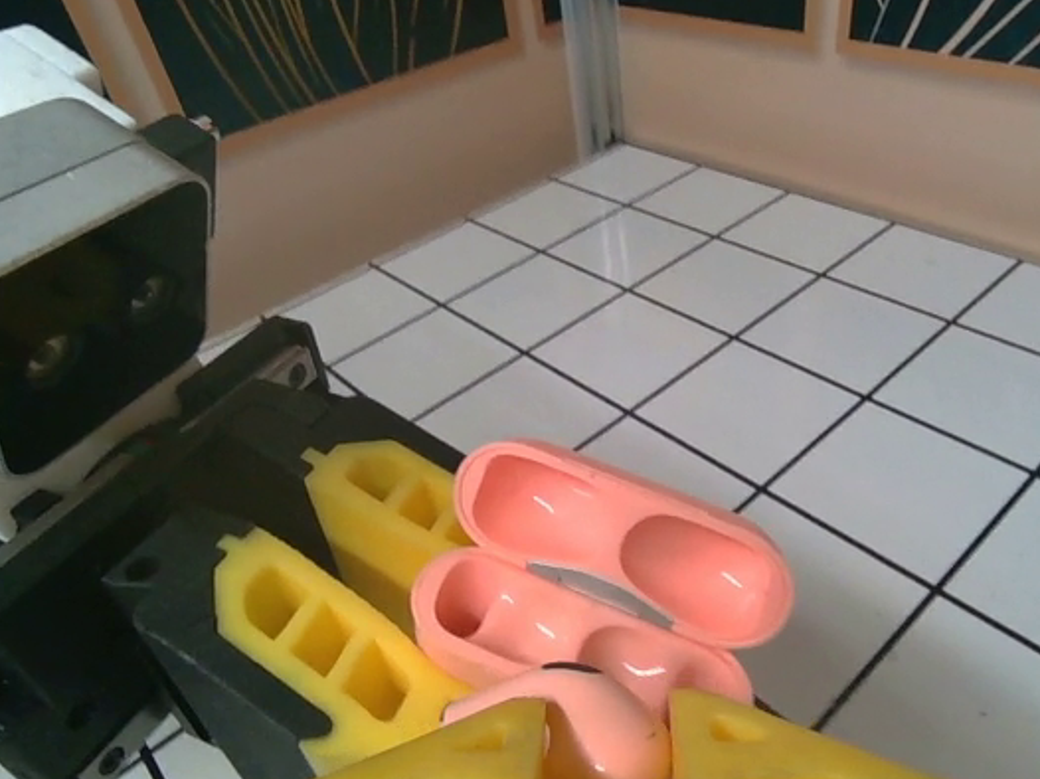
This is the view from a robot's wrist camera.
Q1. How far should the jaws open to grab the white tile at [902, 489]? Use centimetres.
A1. Around 9.3 cm.

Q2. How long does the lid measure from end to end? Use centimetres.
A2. Around 6.0 cm.

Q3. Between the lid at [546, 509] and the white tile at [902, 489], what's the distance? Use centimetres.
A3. Around 31.9 cm.

